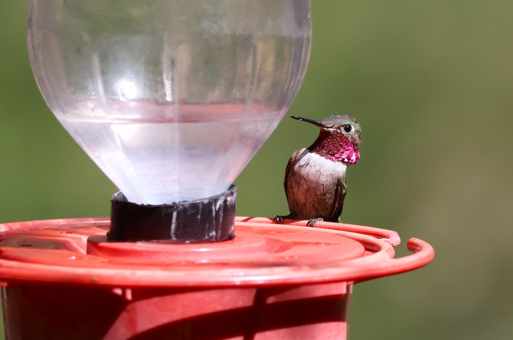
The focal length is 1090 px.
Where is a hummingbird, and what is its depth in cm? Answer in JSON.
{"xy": [321, 171], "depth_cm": 51.2}
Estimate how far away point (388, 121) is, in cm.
55.0
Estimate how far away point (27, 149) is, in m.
0.50
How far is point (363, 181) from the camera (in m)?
0.56
